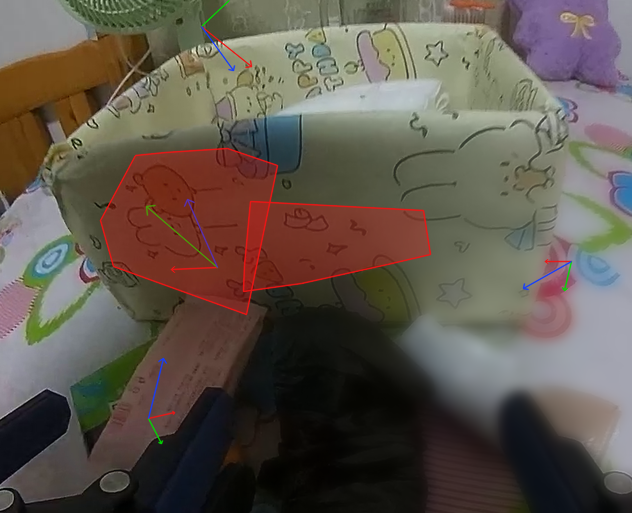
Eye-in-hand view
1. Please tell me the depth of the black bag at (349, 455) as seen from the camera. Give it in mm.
109 millimetres
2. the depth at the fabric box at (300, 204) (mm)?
140 millimetres
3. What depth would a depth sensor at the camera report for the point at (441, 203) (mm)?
130 millimetres
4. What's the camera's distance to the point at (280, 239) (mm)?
152 millimetres
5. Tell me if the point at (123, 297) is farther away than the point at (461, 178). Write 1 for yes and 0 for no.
1
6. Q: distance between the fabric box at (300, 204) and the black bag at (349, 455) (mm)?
79 millimetres
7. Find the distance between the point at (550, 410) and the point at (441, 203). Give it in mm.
77 millimetres
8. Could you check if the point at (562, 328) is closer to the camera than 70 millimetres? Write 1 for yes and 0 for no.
0
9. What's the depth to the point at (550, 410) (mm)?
118 millimetres
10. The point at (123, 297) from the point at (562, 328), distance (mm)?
203 millimetres
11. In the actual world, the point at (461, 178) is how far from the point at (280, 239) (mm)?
66 millimetres
